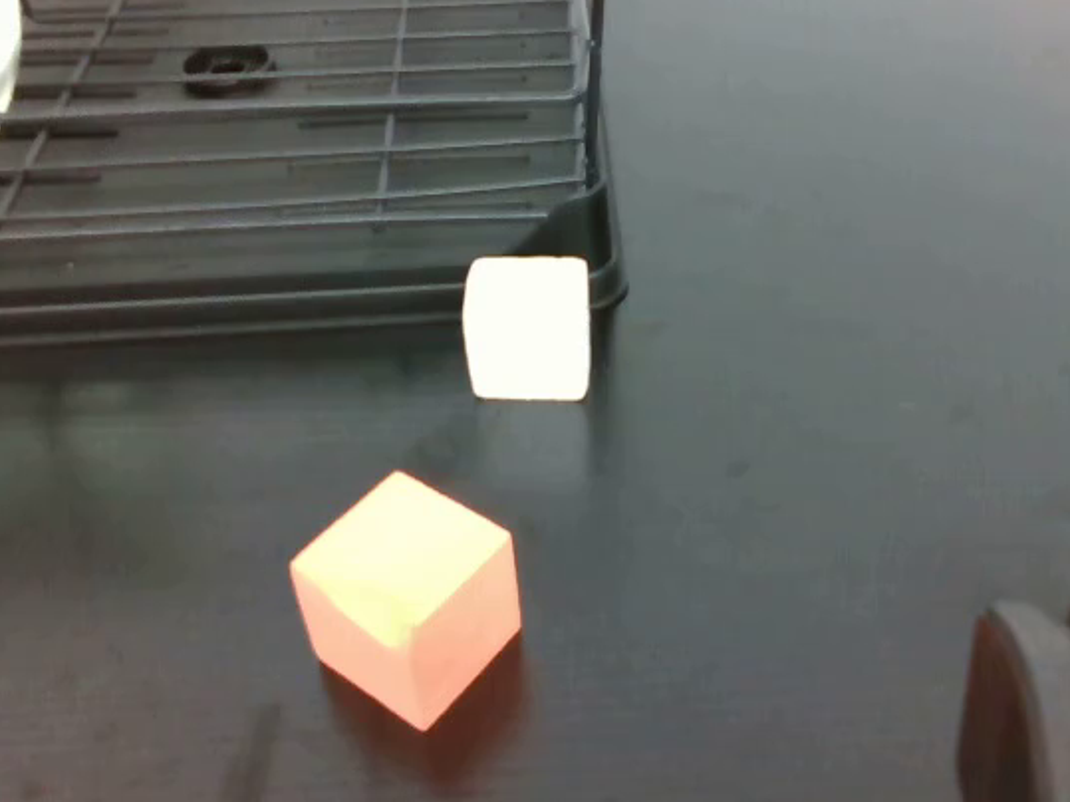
Q1. 9.3 centimetres wide hole, the small white block at pixel (527, 306) pass or not
A1. Yep.

Q2. I want to know how far the rack at pixel (288, 108) is from the small white block at pixel (527, 306). Answer in centimetres. A rough figure will do.
A2. Around 14 centimetres.

Q3. Depth comparison between the rack at pixel (288, 108) and the small white block at pixel (527, 306): which is farther?
A3. The rack.

